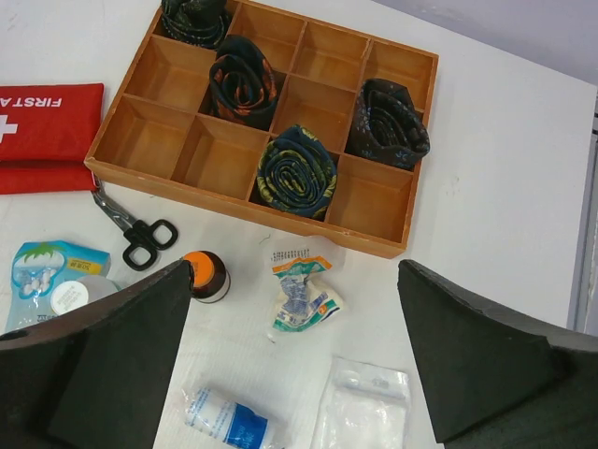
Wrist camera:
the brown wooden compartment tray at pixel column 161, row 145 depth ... 43cm
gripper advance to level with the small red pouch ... 26cm
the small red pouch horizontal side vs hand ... left
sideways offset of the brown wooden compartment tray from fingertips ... left: 16cm
